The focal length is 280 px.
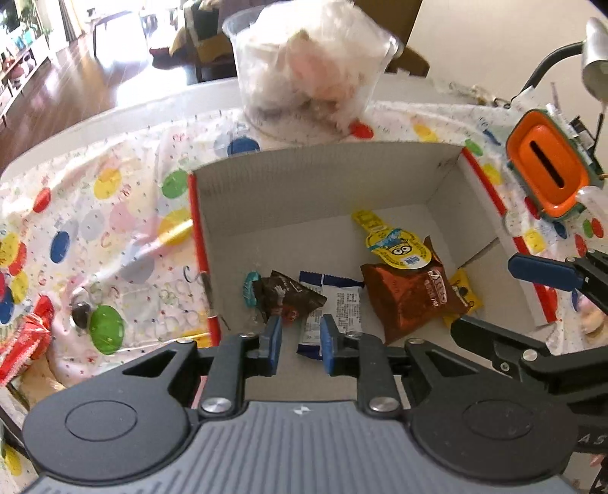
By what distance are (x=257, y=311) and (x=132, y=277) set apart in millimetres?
141

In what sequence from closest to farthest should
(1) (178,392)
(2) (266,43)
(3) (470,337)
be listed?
(1) (178,392) < (3) (470,337) < (2) (266,43)

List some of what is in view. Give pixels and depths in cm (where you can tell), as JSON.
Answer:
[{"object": "orange container", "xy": [547, 170]}, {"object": "dark brown packet", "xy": [293, 298], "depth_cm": 24.0}, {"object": "cardboard box", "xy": [304, 197], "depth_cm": 27.6}, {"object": "clear plastic tub", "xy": [312, 75]}, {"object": "yellow cartoon-lidded cup", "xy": [399, 248], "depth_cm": 25.7}, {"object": "teal wrapped candy", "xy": [250, 287], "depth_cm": 24.1}]

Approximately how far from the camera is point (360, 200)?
30.6cm

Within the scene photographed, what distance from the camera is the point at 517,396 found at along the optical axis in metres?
0.051

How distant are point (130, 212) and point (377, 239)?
285mm

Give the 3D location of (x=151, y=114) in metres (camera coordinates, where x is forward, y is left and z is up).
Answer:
(0.379, 0.246, 0.228)

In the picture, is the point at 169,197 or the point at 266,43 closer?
the point at 266,43

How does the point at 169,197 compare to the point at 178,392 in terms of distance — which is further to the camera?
the point at 169,197

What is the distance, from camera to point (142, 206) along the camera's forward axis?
302 mm

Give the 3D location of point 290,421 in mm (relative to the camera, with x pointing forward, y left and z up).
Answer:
(55, 2, -37)

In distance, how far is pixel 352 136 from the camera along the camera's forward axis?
0.388 meters

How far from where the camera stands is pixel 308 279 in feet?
0.893

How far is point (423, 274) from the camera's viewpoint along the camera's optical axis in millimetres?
236

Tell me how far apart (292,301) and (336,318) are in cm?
4.6

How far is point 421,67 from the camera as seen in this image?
1.922 feet

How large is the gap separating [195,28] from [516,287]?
188.7cm

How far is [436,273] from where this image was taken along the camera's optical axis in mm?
237
